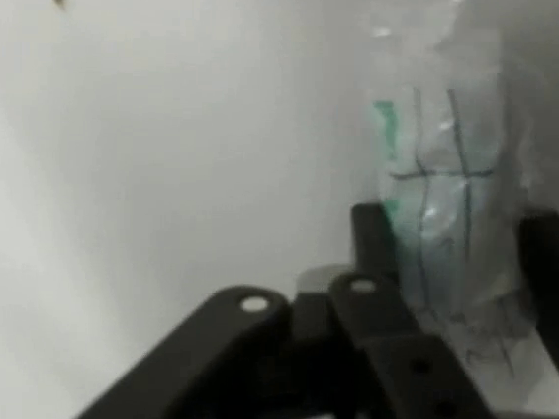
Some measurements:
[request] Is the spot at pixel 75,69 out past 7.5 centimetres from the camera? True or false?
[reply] true
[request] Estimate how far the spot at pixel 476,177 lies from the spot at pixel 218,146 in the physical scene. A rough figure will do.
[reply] Just about 5 centimetres.
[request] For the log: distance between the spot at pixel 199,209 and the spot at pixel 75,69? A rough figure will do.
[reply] I get 4 centimetres.
